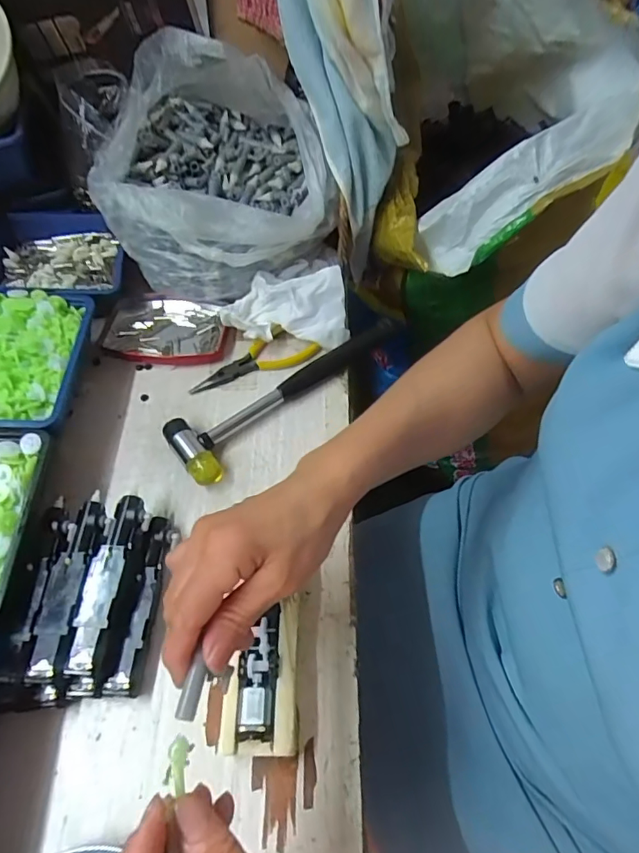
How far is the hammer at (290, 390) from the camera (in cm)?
45.2
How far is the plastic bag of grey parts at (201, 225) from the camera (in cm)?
48.6
